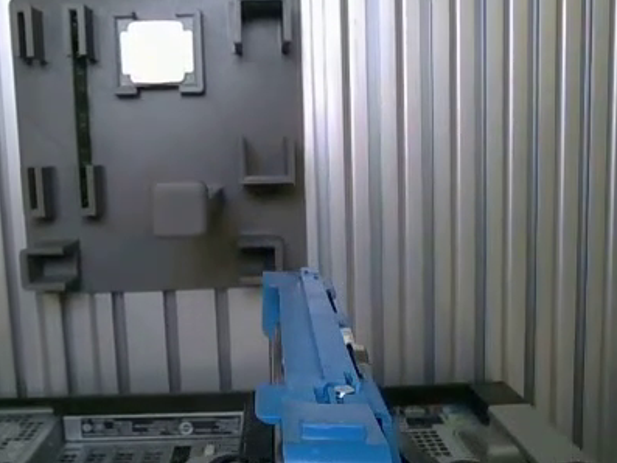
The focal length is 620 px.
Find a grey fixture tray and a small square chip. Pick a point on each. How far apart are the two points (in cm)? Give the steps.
Grey fixture tray: pixel (160, 154), depth: about 44.8 cm
Small square chip: pixel (157, 53), depth: about 43.0 cm
Gap across the image: about 6.8 cm
Depth gap = 44.8 - 43.0 = 1.8 cm
Distance = sqrt(gap across the image^2 + depth gap^2) = sqrt(6.8^2 + 1.8^2) = 7.0 cm
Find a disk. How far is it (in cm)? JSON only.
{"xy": [316, 435], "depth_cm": 11.9}
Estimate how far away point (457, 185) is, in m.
0.463
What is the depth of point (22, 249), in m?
0.414
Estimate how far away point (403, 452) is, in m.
0.130
